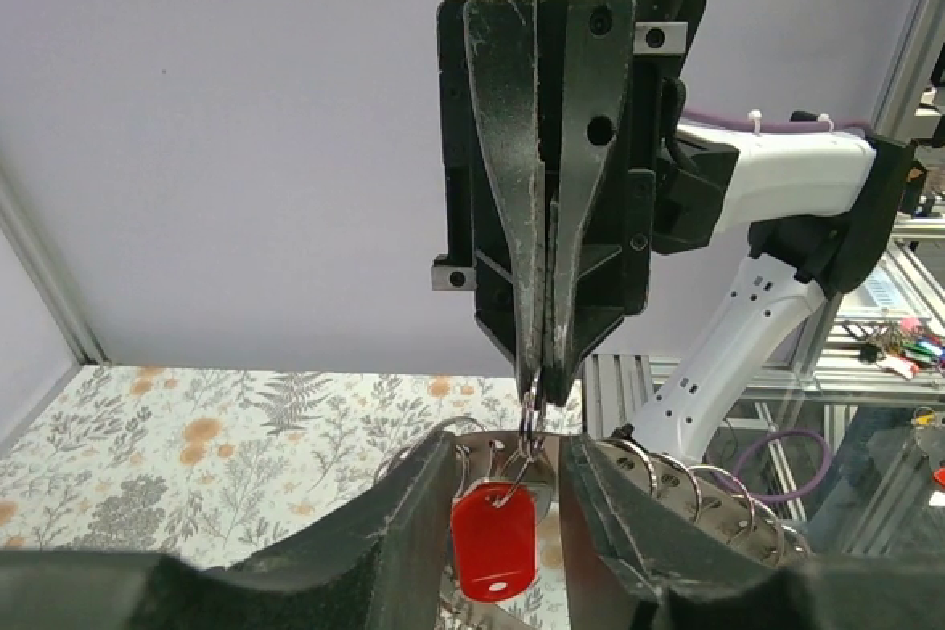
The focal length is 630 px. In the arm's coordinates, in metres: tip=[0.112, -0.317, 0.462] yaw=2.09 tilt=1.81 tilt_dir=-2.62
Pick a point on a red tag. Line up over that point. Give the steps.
Red tag: at (494, 537)
Where the gripper would land: (502, 475)
Offset right in the image ≈ -0.002 m
Offset up in the image ≈ -0.010 m
Image right, in the arm's axes = (cos(yaw), sin(yaw)) = (cos(2.09), sin(2.09)) = (-0.496, 0.868)
Image up, in the arm's axes = (-sin(yaw), cos(yaw)) = (-0.868, -0.496)
Move = offset right × image right + offset up × image up = -0.002 × (-0.496, 0.868) + (-0.010) × (-0.868, -0.496) = (0.010, 0.003) m
New position = tip + move = (0.112, -0.317) + (0.010, 0.003) = (0.122, -0.314) m
Length of the move = √(0.010² + 0.003²) = 0.010 m
Already lined up (within 0.02 m)? 0.010 < 0.02, so yes
